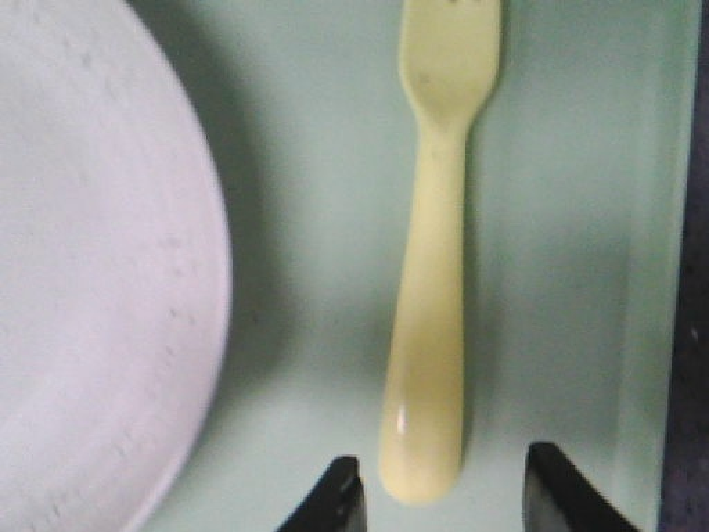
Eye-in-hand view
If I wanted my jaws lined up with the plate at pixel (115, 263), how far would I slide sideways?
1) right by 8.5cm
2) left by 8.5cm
2

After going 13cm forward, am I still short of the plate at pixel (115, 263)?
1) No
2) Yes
1

